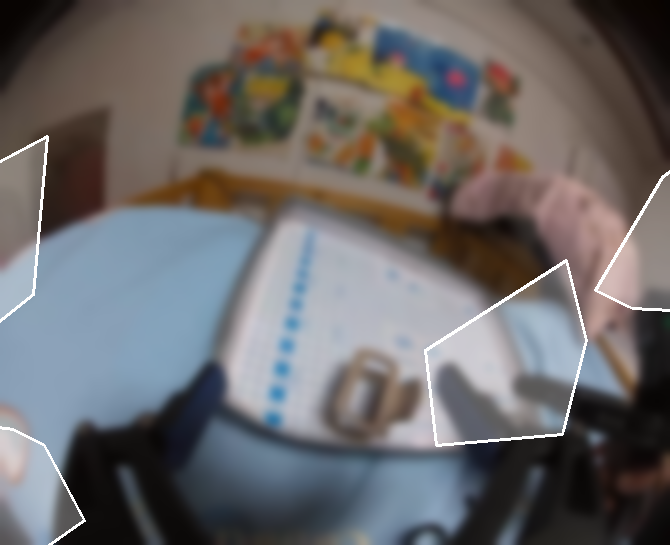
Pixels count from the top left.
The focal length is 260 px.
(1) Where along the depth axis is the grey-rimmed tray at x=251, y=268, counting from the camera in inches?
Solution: 7.7 inches
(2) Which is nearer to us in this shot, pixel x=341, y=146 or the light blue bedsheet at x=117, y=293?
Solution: The light blue bedsheet at x=117, y=293
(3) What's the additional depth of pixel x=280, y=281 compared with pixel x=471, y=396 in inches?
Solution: 5.9 inches
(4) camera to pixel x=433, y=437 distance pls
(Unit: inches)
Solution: 7.2 inches
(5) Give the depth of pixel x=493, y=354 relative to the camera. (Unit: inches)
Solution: 12.0 inches
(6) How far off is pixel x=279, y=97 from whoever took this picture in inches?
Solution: 30.4 inches
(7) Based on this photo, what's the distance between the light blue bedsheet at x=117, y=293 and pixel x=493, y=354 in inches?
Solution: 17.2 inches
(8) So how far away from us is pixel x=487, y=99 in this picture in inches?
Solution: 29.9 inches
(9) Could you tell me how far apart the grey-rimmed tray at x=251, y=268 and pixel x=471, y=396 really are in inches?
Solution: 6.8 inches
